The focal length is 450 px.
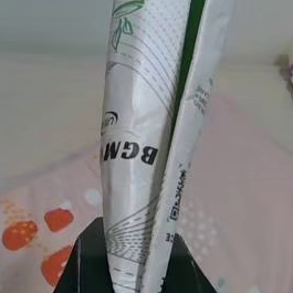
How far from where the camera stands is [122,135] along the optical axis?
0.076 meters

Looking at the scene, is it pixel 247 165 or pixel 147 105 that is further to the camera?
pixel 247 165

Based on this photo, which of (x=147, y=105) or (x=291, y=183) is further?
(x=291, y=183)

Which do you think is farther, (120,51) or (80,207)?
(80,207)

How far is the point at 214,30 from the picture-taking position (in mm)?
82

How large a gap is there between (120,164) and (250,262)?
0.426 metres

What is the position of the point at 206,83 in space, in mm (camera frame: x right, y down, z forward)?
(10, -11, 80)

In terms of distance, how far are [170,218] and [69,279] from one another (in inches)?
0.86

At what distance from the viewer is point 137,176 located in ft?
0.243

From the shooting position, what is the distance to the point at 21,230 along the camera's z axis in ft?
1.373

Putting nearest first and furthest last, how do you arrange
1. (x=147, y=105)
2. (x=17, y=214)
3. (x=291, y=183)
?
(x=147, y=105), (x=17, y=214), (x=291, y=183)

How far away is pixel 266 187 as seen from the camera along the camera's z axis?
1.768ft

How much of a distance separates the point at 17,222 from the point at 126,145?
1.240 feet

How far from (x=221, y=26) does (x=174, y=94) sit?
0.016 metres

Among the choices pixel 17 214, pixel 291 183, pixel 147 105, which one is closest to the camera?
pixel 147 105

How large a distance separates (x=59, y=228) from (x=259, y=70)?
65.5 centimetres

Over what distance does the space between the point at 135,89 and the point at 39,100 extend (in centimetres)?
74.9

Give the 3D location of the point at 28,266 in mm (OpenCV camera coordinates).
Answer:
(-109, 112, 394)

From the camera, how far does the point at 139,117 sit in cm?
7.6

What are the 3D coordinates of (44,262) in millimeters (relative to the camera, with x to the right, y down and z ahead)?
(-94, 108, 399)

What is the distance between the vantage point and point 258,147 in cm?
59.7

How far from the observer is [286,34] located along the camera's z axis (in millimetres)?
940

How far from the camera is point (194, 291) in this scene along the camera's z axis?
7.5 cm
